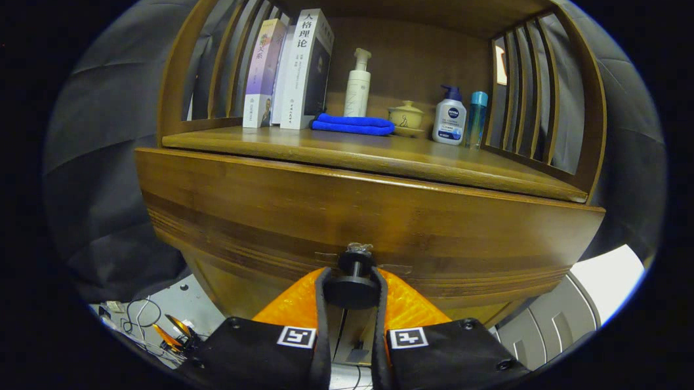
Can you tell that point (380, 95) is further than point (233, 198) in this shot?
Yes

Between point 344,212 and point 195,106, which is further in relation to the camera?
point 195,106

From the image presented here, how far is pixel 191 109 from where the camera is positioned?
0.65 m

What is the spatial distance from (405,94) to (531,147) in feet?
1.02

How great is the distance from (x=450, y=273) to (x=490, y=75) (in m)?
0.53

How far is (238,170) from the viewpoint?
13.9 centimetres

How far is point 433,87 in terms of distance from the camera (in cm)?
41.6

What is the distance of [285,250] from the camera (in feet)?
0.53

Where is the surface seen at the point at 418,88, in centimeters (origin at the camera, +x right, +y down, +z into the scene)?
(16.7, -28.5, 42.6)

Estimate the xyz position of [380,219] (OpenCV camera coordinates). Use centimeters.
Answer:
(2.2, 1.9, 13.7)

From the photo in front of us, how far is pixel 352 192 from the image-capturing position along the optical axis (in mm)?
132

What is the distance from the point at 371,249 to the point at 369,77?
0.39 meters

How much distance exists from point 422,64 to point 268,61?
34.9cm

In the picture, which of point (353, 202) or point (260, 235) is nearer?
point (353, 202)

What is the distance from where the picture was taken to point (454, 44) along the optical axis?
35.1 centimetres

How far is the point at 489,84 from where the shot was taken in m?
0.37

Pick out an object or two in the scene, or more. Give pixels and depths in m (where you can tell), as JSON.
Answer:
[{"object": "white pump bottle", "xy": [358, 86], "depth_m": 0.374}, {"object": "small yellow lidded pot", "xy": [407, 117], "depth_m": 0.377}, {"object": "wooden countertop", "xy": [456, 169]}, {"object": "folded blue cloth", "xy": [351, 124], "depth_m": 0.339}]

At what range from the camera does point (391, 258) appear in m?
0.15
